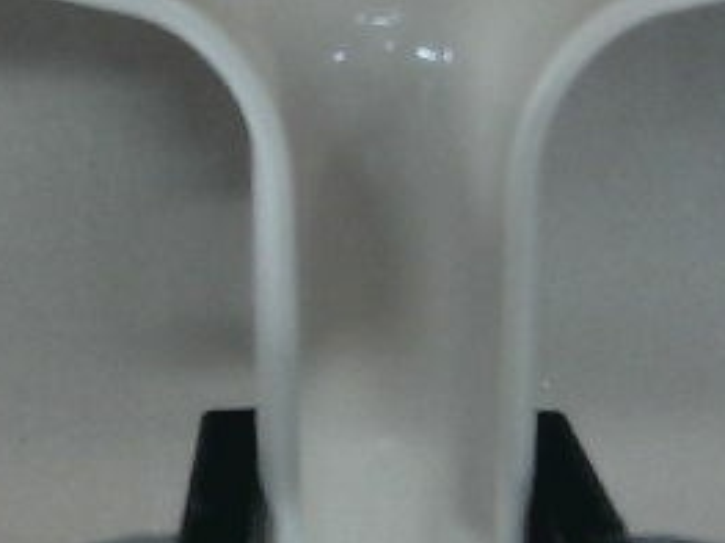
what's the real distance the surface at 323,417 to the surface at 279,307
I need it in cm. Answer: 1.7 cm
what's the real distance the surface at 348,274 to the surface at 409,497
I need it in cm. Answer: 2.9 cm
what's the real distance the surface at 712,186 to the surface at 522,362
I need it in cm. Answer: 9.3 cm
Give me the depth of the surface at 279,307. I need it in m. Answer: 0.148 m
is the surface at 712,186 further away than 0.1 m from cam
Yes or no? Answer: yes
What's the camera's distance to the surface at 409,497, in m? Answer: 0.159 m
